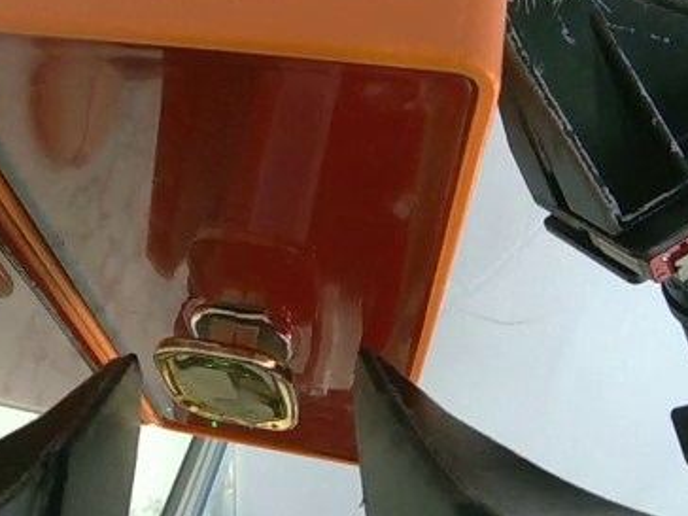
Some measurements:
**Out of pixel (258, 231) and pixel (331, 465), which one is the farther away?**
Pixel (331, 465).

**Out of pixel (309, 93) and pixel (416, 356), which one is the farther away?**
Pixel (416, 356).

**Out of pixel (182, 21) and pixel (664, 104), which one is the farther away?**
Pixel (664, 104).

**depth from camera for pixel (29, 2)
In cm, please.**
8.1 centimeters.

